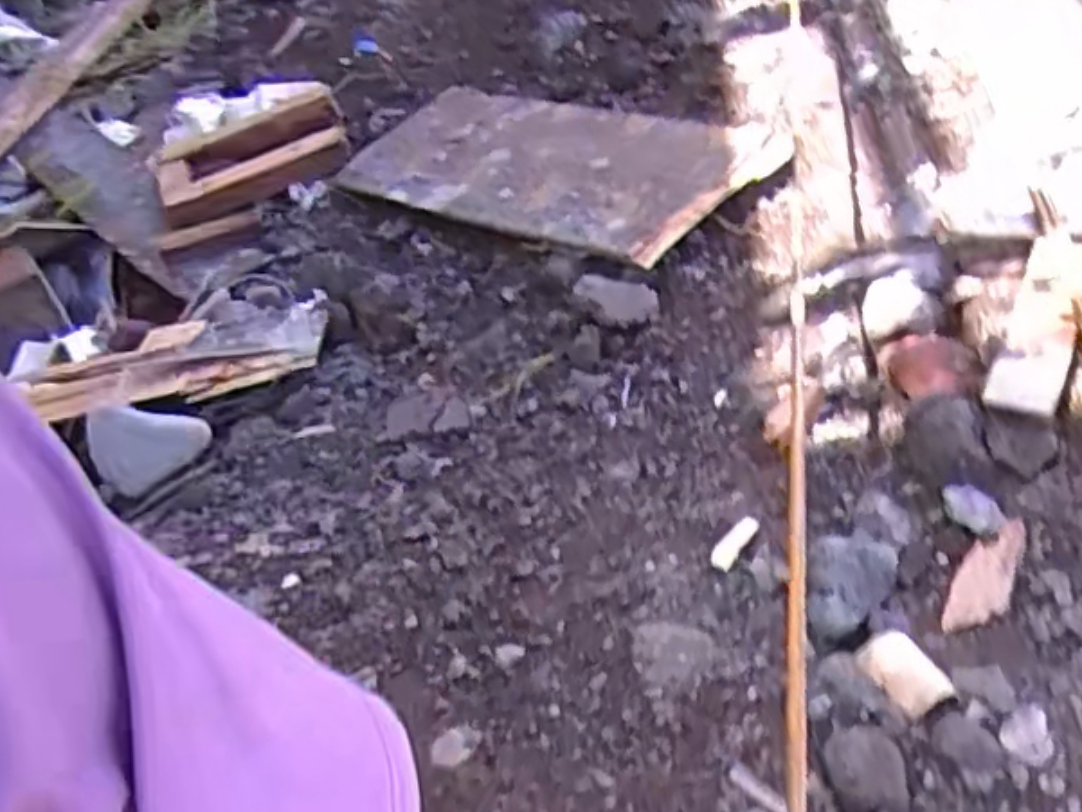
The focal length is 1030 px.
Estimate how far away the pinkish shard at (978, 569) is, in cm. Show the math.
Endpoints: (1006, 521), (974, 627)
Actual size ≈ 8.4 cm
Size in pixels = sqrt((1006 - 974)^2 + (627 - 521)^2) = 111 px
Distance = focal length * actual size / size in pixels = 1030 * 8.4 / 111 = 77.9 cm
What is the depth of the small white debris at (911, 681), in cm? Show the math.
Endpoints: (869, 638), (937, 706)
Actual size ≈ 6.6 cm
Size in pixels = sqrt((937 - 869)^2 + (706 - 638)^2) = 96 px
Distance = focal length * actual size / size in pixels = 1030 * 6.6 / 96 = 70.8 cm
